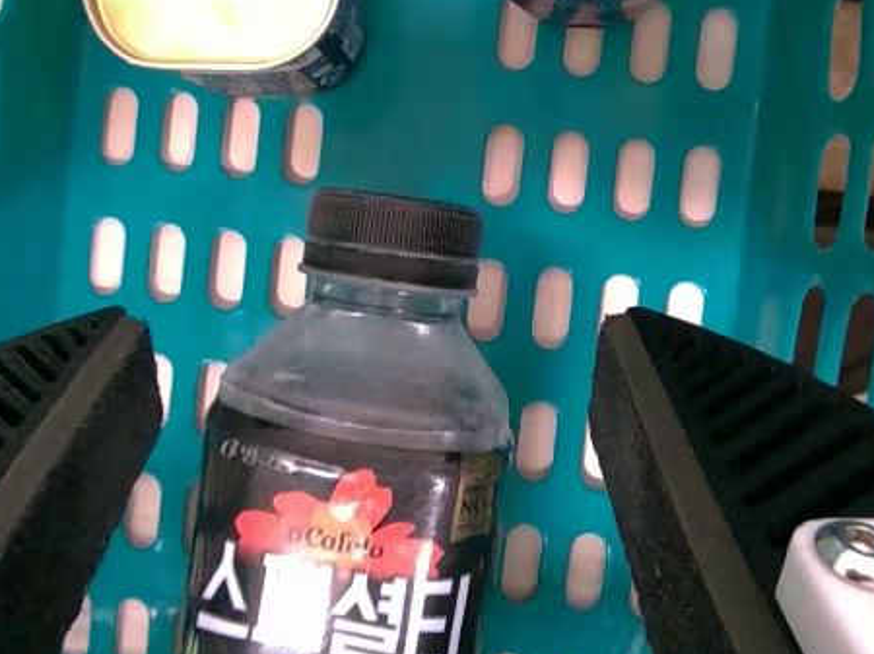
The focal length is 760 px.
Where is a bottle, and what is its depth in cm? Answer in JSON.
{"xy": [342, 555], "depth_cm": 14.3}
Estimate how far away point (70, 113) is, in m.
0.212
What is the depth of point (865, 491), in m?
0.079
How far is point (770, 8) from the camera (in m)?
0.202
